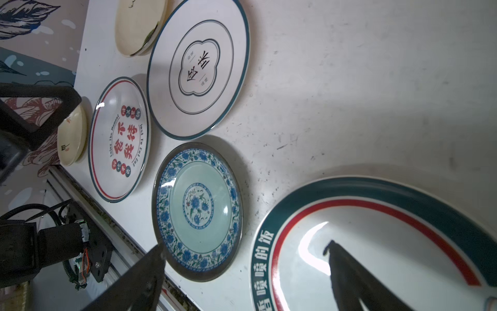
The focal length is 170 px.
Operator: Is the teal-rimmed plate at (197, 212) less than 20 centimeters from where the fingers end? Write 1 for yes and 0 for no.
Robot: 1
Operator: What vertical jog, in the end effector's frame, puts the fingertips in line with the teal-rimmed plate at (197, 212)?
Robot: 7.5 centimeters down
